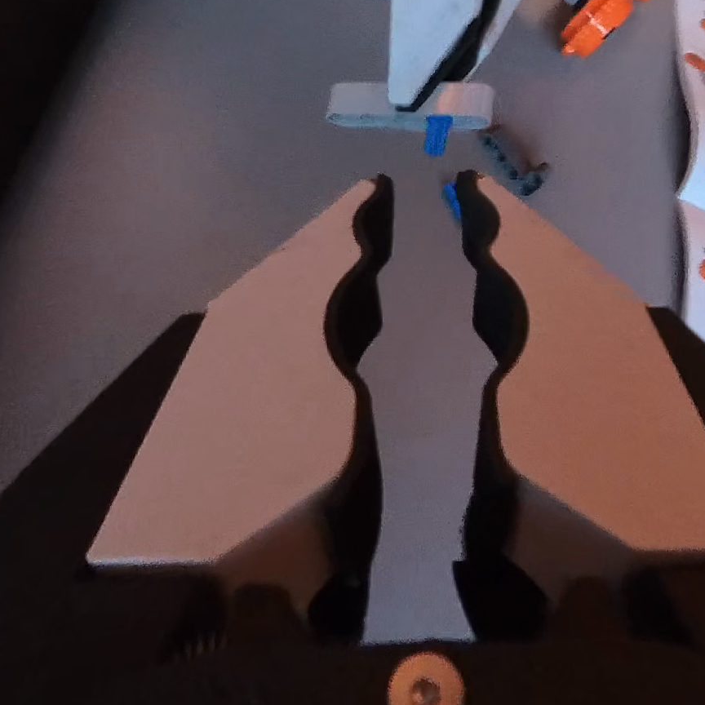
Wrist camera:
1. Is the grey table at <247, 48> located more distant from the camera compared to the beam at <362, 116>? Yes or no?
Yes.
